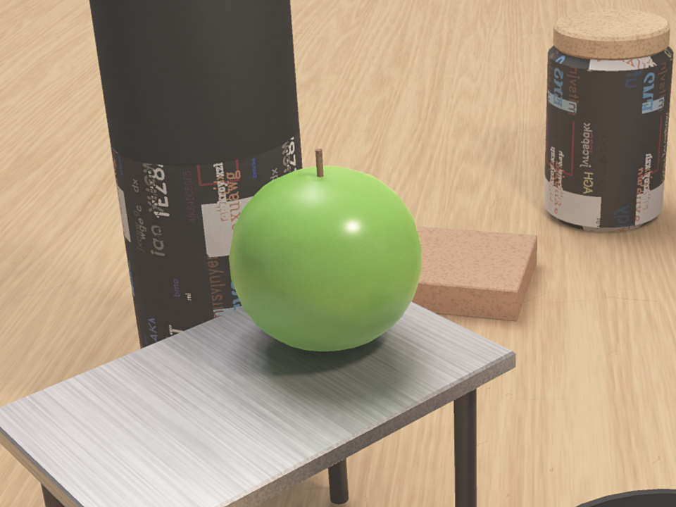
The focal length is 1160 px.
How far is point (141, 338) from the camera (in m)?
0.57
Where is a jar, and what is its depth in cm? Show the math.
Position in the image: (607, 119)
Edge pixels: (606, 232), (611, 9)
Size in pixels = √((611 − 606)² + (232 − 9)²) = 223 px
Real size ≈ 14.8 cm
Distance = focal length × real size / size in pixels = 1160 × 14.8 / 223 = 77.0 cm
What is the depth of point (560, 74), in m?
0.75
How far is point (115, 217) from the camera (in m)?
0.85
